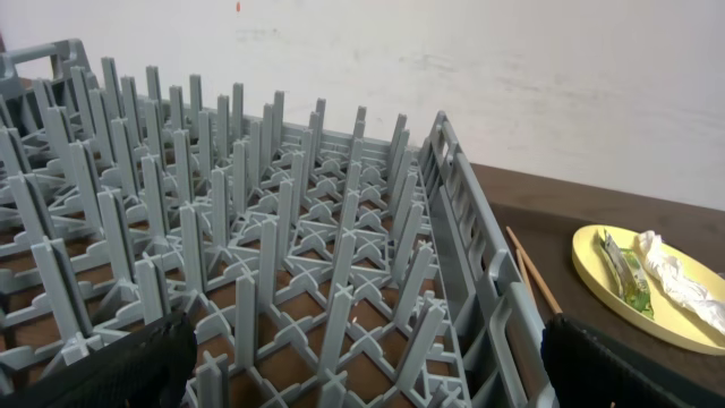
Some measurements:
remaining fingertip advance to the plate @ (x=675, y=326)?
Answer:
20.1 centimetres
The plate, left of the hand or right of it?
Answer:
right
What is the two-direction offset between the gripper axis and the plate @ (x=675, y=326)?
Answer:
30.8 centimetres right / 19.6 centimetres down
